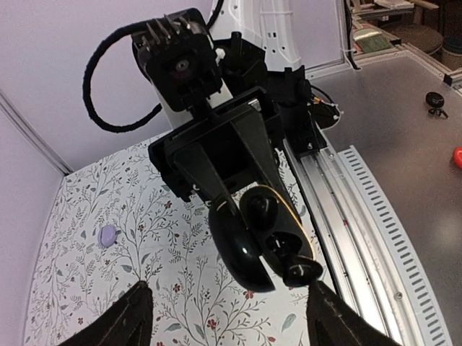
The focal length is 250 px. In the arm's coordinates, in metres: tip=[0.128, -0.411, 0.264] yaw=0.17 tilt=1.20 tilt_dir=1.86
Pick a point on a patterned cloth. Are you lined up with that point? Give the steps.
Patterned cloth: at (164, 248)
Going straight down, the gripper lands at: (286, 331)
Offset right in the picture ≈ -0.207 m
Offset up in the picture ≈ 0.155 m
Picture right, in the arm's axes = (cos(yaw), sin(yaw)) = (cos(0.17), sin(0.17)) = (0.986, 0.169)
Picture up, in the arm's axes = (-sin(yaw), cos(yaw)) = (-0.169, 0.986)
Move = offset right * picture right + offset up * picture up = -0.207 * (0.986, 0.169) + 0.155 * (-0.169, 0.986) = (-0.230, 0.118) m
Goal = tip + move = (0.128, -0.411) + (-0.230, 0.118) = (-0.102, -0.293) m
Length of the move = sqrt((-0.230)^2 + 0.118^2) = 0.259 m
Lined up (within 0.02 m)? 0.259 >= 0.02, so no
